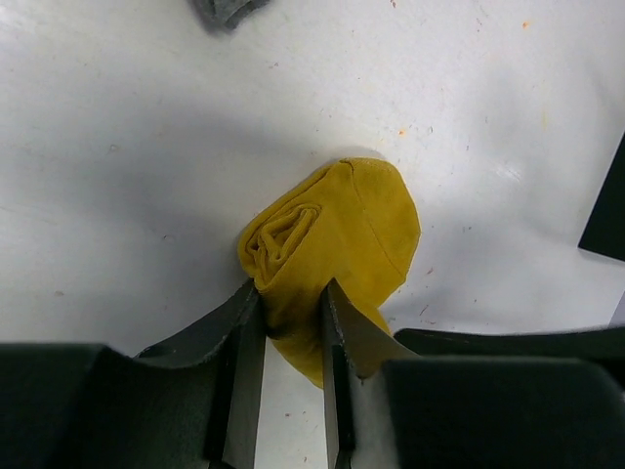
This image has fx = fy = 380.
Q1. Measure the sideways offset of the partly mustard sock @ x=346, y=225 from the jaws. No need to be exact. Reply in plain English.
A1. Roughly 2 cm to the right for the partly mustard sock @ x=346, y=225.

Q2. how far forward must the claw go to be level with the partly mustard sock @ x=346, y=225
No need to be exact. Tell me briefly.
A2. 3 cm in the pointing direction.

